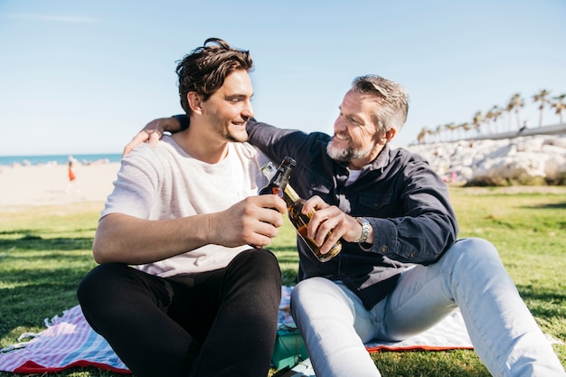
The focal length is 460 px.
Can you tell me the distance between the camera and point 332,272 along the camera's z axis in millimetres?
3211

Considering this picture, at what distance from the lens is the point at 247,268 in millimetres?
2490

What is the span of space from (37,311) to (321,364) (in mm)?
3292

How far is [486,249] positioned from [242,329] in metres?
1.50

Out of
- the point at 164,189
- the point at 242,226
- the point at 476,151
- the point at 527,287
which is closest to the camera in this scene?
the point at 242,226

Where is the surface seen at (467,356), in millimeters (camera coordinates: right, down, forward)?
(1324, 1204, 3266)

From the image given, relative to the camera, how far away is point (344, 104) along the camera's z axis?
360cm

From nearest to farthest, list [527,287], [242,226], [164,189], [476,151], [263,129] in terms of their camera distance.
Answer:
[242,226] < [164,189] < [263,129] < [527,287] < [476,151]

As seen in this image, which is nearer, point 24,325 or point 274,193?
point 274,193

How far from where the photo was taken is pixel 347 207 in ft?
10.9

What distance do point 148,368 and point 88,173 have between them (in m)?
49.8

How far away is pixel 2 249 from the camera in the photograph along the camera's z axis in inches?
324

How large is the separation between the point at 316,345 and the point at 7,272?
18.0ft

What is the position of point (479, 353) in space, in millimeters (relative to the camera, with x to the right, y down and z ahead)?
(1023, 856, 2373)

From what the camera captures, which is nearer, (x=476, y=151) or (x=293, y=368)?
(x=293, y=368)

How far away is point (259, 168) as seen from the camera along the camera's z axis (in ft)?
11.5

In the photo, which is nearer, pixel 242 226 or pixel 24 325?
pixel 242 226

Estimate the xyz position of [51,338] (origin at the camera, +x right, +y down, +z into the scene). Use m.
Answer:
(-1.84, 1.19, 3.63)

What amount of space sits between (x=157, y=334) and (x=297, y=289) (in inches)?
38.5

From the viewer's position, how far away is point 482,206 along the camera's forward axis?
13.1 metres

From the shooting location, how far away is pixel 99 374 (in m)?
3.01

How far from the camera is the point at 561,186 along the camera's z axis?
16812 millimetres

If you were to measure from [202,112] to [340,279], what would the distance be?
152 cm
